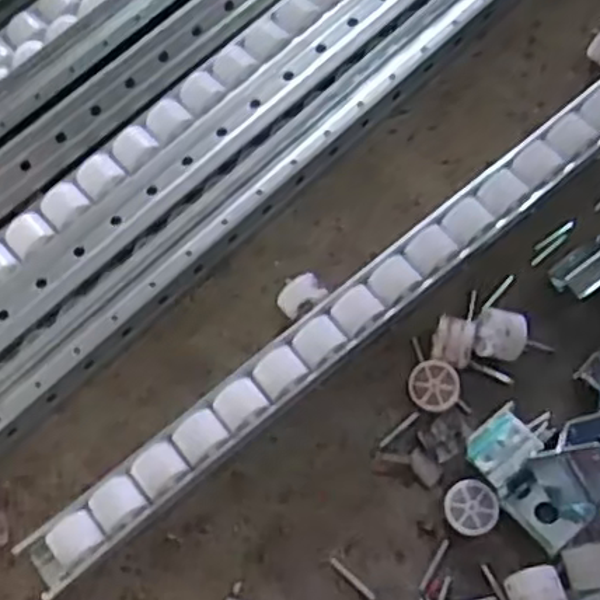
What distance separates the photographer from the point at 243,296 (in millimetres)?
667

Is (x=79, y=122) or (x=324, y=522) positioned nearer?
(x=324, y=522)

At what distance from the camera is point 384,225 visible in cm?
68.6

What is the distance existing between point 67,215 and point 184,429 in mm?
195

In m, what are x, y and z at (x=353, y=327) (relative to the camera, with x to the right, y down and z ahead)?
(0.038, 0.020, 0.617)

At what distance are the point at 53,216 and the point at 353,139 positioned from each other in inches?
9.62

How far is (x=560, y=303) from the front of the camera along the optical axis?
66.4 cm

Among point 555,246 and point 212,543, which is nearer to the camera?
point 212,543

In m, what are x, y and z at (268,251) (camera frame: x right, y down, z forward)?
(-0.025, -0.038, 0.681)

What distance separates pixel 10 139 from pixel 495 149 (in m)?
0.391

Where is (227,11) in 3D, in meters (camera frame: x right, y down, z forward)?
(-0.061, -0.241, 0.715)

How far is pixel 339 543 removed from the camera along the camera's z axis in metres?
0.597

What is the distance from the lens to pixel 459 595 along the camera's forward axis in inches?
22.88

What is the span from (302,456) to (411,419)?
0.083 m

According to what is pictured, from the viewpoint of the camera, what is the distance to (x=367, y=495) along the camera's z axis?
0.606 metres

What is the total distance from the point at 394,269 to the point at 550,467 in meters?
0.172

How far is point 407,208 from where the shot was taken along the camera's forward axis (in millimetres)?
691

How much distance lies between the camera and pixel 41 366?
607mm

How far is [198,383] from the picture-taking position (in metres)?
0.641

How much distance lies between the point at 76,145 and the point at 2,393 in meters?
0.207

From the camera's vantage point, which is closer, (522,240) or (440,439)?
(440,439)
